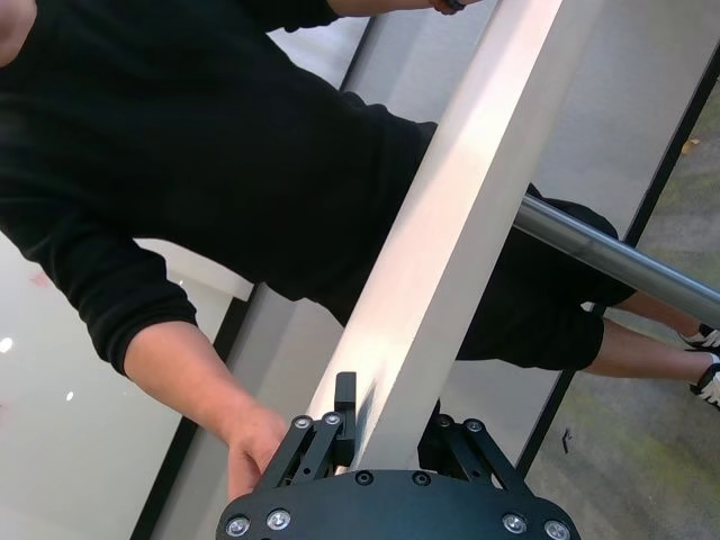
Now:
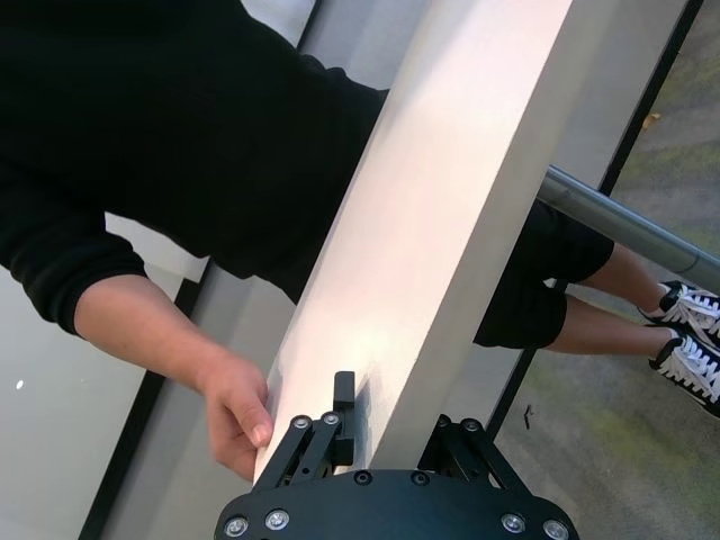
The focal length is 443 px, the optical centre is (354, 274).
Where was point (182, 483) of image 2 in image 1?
[226, 492]
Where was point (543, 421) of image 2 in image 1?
[582, 445]
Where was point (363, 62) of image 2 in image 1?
[404, 96]
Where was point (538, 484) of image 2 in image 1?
[577, 510]
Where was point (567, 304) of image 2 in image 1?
[604, 327]
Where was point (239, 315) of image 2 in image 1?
[283, 333]
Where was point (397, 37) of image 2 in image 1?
[436, 72]
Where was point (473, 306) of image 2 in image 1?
moved
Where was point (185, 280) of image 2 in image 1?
[234, 299]
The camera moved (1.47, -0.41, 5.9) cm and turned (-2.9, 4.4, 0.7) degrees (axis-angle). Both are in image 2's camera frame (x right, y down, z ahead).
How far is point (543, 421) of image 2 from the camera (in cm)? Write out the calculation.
Same point in image 1: (582, 445)
Lens distortion: small
With the camera's turn undone = (582, 445) rotated by (2.9, -4.4, -0.7) degrees = (539, 412)
Disparity in y = 412 - 421 = -9 px, too small to triangulate
Depth ≈ 124.0 cm
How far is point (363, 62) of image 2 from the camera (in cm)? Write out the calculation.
Same point in image 1: (404, 96)
Lens distortion: small
With the camera's turn undone = (404, 96) rotated by (2.9, -4.4, -0.7) degrees = (368, 70)
Disparity in y = 70 - 62 = 8 px, too small to triangulate
Depth ≈ 118.8 cm
